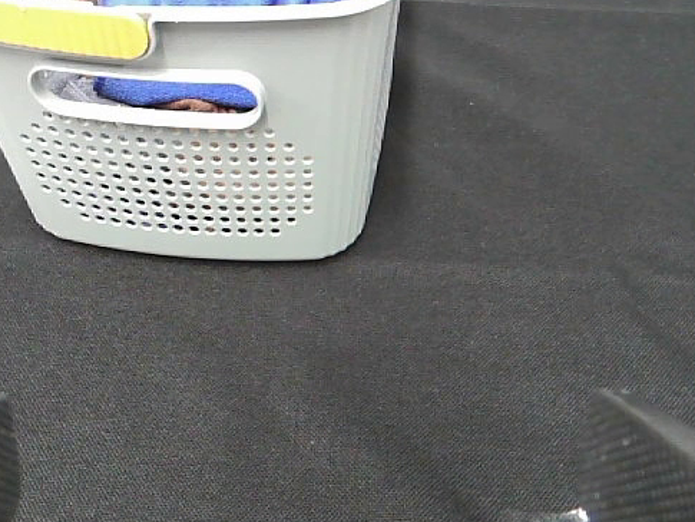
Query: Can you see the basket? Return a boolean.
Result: True
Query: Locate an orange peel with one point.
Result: I don't see the orange peel anywhere in the frame.
